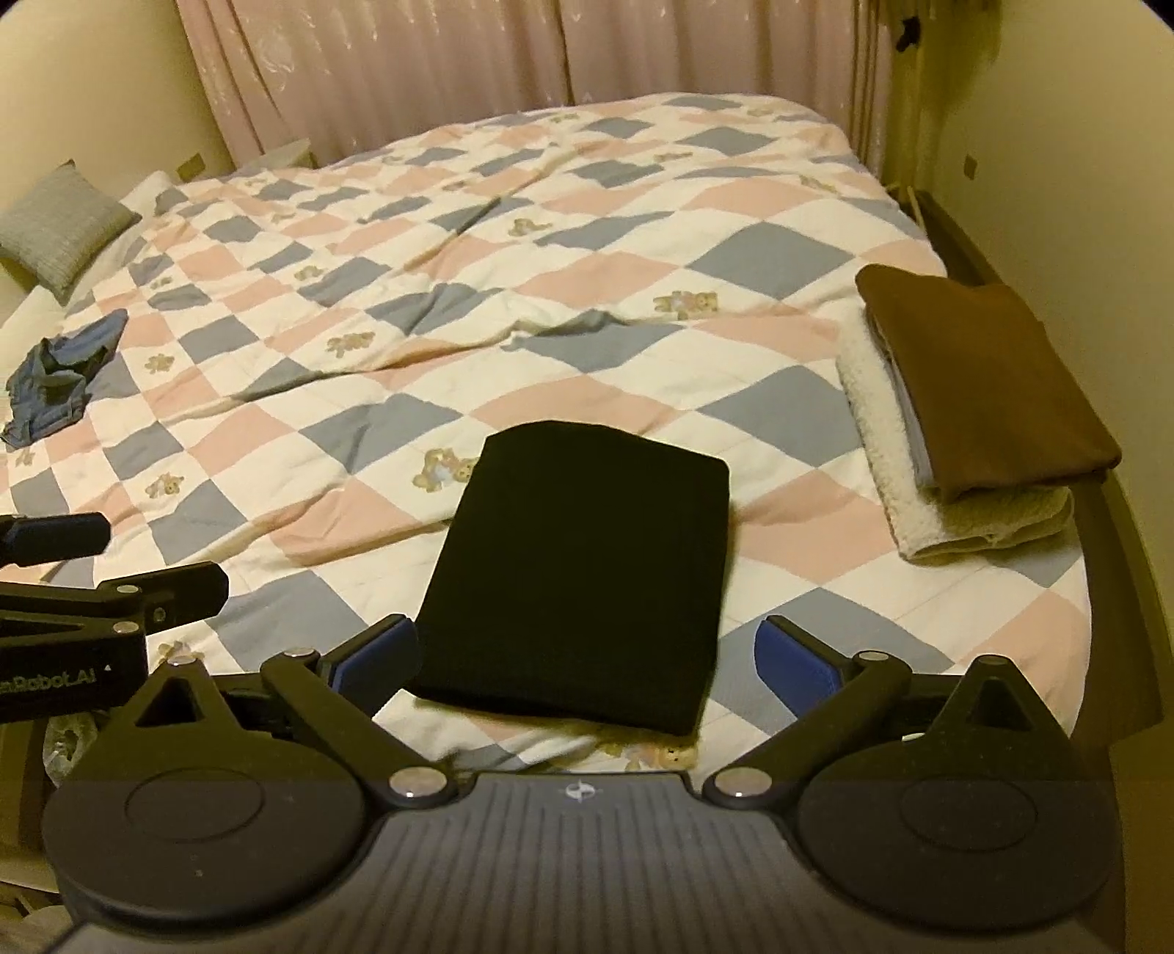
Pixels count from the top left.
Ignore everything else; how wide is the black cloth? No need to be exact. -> Side to side, the width of the black cloth is about 23 cm.
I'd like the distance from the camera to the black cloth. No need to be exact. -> Seen from the camera, the black cloth lies at a depth of 41 cm.
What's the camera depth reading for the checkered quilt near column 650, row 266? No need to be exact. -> Seen from the camera, the checkered quilt lies at a depth of 69 cm.
